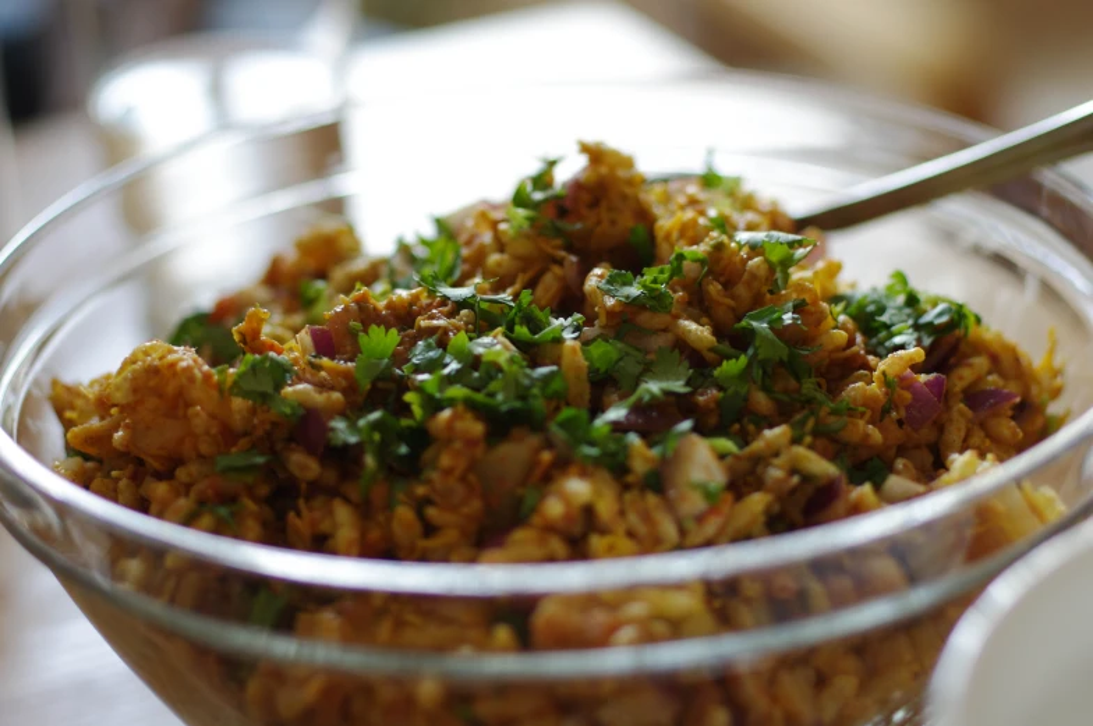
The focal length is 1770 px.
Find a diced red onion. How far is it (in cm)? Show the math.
Location: (648, 420)
Edges: (615, 424), (682, 417)
Span in the image = √((682 - 615)² + (424 - 417)²) = 67 px
Real span ≈ 1.3 cm
Distance from the camera = focal length × real span / span in the image = 1770 × 1.3 / 67 = 34.3 cm
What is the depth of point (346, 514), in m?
0.333
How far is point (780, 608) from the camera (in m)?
0.300
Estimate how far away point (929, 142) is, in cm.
47.3
